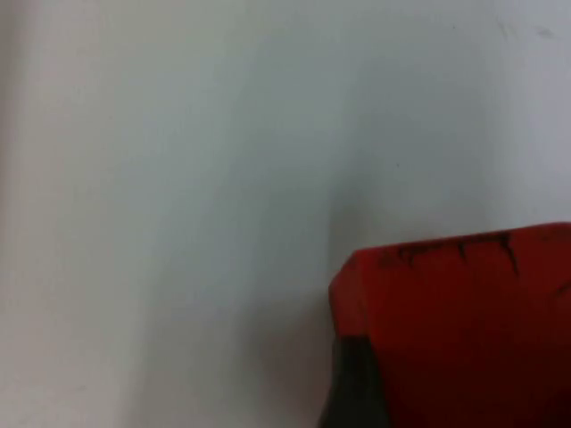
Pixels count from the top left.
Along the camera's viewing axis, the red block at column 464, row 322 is 10.4 cm out.
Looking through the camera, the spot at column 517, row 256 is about 10.9 cm away.
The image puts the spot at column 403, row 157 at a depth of 17.4 cm.
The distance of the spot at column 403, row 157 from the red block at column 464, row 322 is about 8.0 cm.
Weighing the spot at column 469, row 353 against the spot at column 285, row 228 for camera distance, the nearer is the spot at column 469, row 353.
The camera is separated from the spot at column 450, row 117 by 17.8 cm.
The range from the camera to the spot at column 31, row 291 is 15.8 cm.
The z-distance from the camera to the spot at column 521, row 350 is 10.2 cm.
